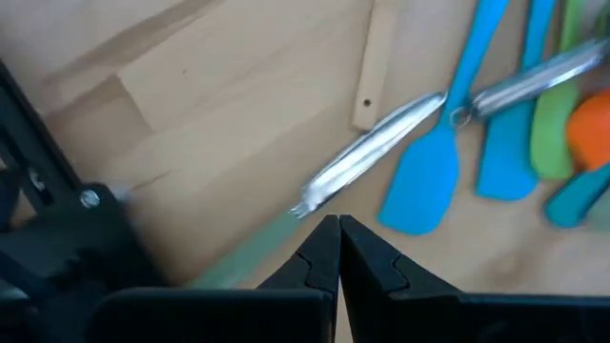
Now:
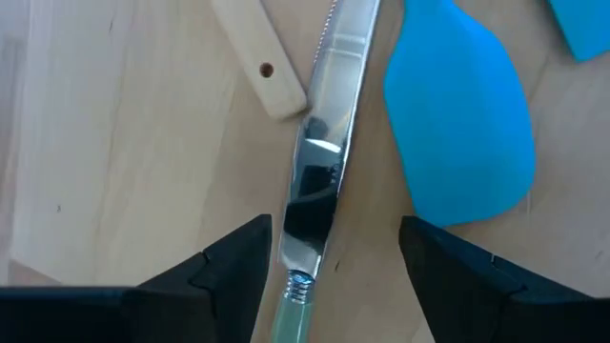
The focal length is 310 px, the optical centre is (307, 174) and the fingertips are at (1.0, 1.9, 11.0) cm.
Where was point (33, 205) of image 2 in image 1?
[169, 58]
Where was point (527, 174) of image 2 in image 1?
[433, 225]
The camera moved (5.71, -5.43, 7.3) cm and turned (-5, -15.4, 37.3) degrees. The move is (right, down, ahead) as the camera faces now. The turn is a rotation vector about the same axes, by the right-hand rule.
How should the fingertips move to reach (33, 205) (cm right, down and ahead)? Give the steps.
Match in image 1: (169, 58)
Lens distortion: small
Corrected for the turn = (169, 58) rotated by (5, 15.4, -37.3) degrees = (208, 117)
Parallax in x = 208 − 33 = 175 px
Pixels from centre = 208 − 307 = -99 px
Depth = (focal length × move right − pixels from centre × move ahead) / parallax = (310 × 5.71 − (-99) × 7.3) / 175 = (1770.1 − (-722.7)) / 175 = 2492.8 / 175 = 14.2 cm
Right of the camera ≈ -12.8 cm
Down from the camera ≈ 1.4 cm
From the fingertips = (right, down, depth) − fingertips = (-12.8, 1.4, 14.2) − (1.0, 1.9, 11.0) = (-13.8, -0.5, 3.2) cm
Would the fingertips close on that exact spot? no
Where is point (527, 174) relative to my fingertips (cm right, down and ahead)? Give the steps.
Match in image 1: (433, 225)
Lens distortion: small
Corrected for the turn = (433, 225) rotated by (5, 15.4, -37.3) degrees = (537, 75)
Parallax in y = 75 − 174 = -99 px
Pixels from centre = 75 − 174 = -99 px
Depth = (focal length × move down − pixels from centre × move ahead) / parallax = (310 × (-5.43) − (-99) × 7.3) / (-99) = (-1683.3 − (-722.7)) / (-99) = -960.6 / (-99) = 9.7 cm
Right of the camera = (x − centre x) × depth / focal length = (527 − 307) × 9.7 / 310 = 6.9 cm
Down from the camera = (y − centre y) × depth / focal length = (174 − 174) × 9.7 / 310 = 0.0 cm
From the fingertips = (right, down, depth) − fingertips = (6.9, 0.0, 9.7) − (1.0, 1.9, 11.0) = (5.9, -1.9, -1.3) cm
Would the fingertips close on that exact spot? no
